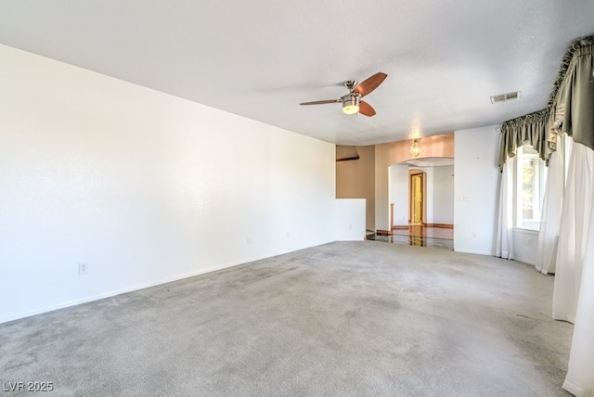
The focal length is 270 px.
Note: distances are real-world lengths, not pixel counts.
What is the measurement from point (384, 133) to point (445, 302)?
12.8ft

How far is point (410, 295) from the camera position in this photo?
3.16m

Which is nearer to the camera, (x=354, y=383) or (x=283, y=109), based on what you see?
(x=354, y=383)

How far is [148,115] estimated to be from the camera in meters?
3.53

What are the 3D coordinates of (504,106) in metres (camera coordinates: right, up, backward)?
(3.22, 1.44, -4.16)

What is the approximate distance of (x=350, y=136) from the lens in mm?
6285

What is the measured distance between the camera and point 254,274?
407 cm

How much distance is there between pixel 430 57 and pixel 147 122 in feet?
11.3

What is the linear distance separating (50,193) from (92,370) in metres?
1.97

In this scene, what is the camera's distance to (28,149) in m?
2.68

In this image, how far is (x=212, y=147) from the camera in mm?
4281

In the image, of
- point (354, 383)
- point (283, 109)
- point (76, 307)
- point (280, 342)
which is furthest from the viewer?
point (283, 109)

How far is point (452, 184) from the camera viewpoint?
1009 centimetres

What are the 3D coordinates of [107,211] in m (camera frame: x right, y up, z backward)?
(-2.25, -0.15, -3.17)

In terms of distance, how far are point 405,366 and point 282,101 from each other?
348 cm

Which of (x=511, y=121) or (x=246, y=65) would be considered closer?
(x=246, y=65)

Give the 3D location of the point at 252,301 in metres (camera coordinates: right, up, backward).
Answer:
(-0.49, -1.15, -2.98)

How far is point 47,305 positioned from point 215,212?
218cm

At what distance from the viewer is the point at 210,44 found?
249 cm

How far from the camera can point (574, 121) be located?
2.16 m

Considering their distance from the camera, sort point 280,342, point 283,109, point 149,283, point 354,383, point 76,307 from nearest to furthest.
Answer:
1. point 354,383
2. point 280,342
3. point 76,307
4. point 149,283
5. point 283,109

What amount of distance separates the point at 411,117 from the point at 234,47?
336 cm

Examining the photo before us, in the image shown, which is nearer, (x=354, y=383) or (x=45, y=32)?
(x=354, y=383)
